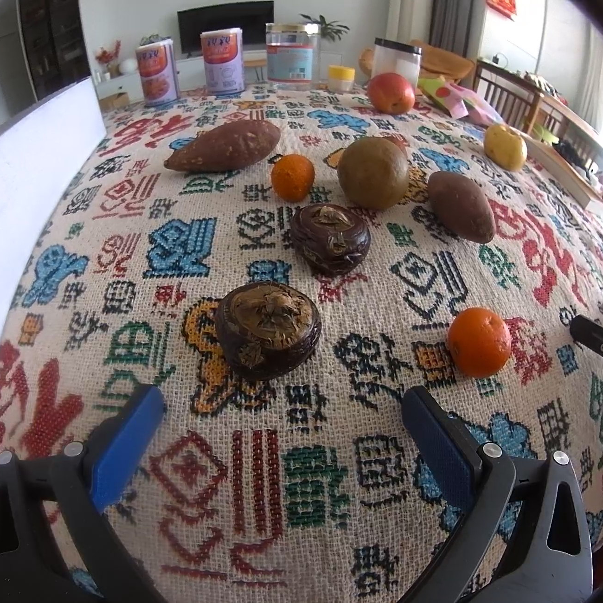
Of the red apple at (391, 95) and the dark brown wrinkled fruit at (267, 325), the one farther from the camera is the red apple.
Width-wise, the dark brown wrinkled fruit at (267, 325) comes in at 0.040 m.
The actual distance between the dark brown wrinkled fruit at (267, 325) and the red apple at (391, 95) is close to 0.370 m.
